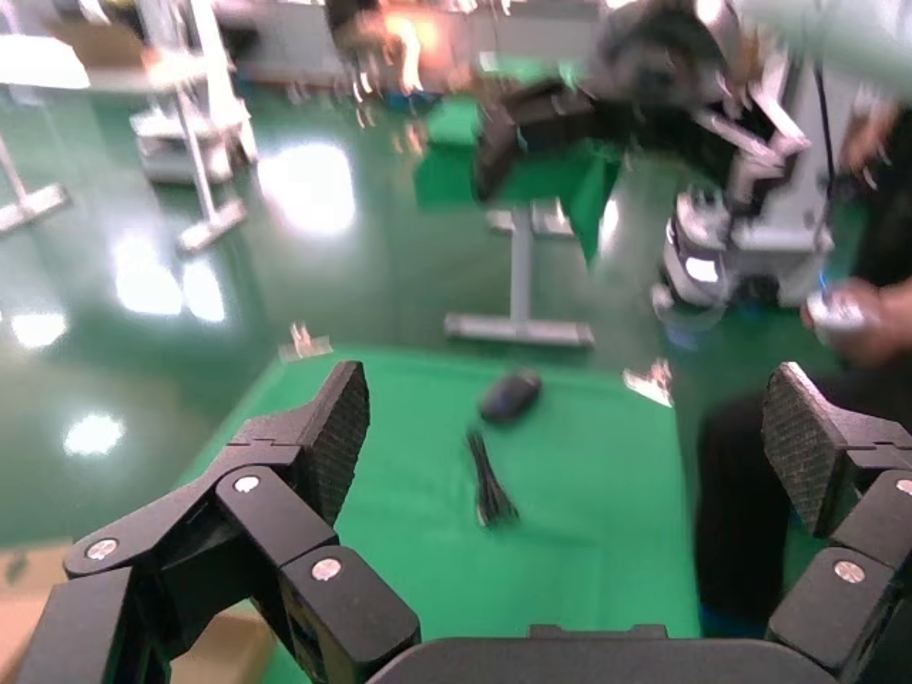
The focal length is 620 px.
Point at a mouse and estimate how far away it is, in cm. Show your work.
Position in the image: (509, 395)
Edge pixels: (485, 421), (537, 375)
Size in pixels = sqrt((537 - 485)^2 + (421 - 375)^2) = 69 px
Actual size ≈ 9.2 cm
Depth = focal length * actual size / size in pixels = 620 * 9.2 / 69 = 82.7 cm
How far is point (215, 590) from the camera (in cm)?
10.1
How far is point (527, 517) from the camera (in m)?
0.664
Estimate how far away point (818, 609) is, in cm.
7.7
